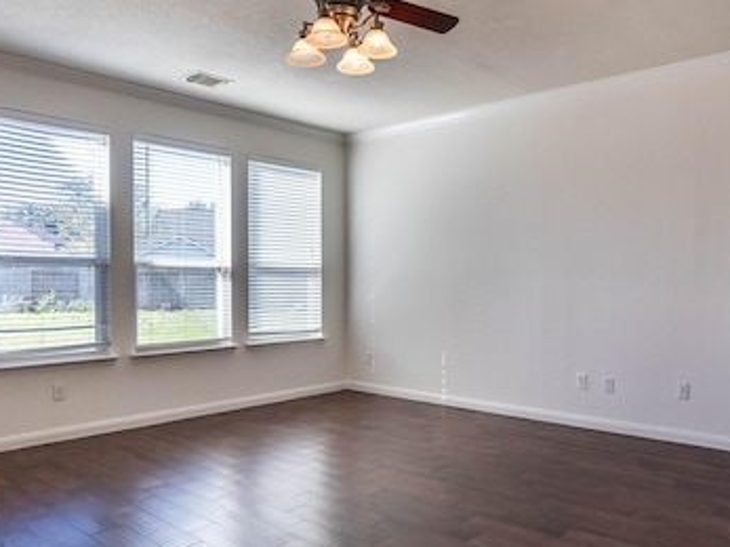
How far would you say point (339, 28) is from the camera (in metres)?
2.70

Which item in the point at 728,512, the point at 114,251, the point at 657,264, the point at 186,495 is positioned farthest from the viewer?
the point at 114,251

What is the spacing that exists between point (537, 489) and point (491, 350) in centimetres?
210

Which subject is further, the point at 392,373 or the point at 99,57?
the point at 392,373

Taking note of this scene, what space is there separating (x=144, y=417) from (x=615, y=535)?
3.86 metres

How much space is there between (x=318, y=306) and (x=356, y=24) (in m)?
4.08

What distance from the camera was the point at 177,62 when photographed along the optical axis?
4.59 metres

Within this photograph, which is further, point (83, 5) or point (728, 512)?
point (83, 5)

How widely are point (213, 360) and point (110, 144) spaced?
1992 millimetres

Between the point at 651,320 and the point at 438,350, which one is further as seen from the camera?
the point at 438,350

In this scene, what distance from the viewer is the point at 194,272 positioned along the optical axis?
18.5 feet

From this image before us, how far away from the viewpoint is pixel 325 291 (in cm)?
662

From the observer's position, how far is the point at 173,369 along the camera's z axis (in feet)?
17.9

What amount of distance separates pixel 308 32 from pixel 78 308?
3.25 meters

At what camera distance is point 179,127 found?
551 centimetres

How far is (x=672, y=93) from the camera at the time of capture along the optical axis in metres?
4.23

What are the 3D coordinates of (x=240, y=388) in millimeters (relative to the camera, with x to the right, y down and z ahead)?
(-1111, 1069, 5873)

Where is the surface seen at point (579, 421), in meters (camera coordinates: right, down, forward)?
(1.74, 1.20, 4.74)

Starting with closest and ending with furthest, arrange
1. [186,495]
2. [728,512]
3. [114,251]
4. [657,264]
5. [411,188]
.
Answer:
[728,512], [186,495], [657,264], [114,251], [411,188]

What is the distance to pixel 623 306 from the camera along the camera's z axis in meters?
4.50

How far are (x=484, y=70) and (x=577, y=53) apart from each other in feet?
2.27

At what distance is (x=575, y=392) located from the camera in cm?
479

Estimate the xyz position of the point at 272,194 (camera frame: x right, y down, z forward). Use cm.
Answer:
(-86, -77, 619)
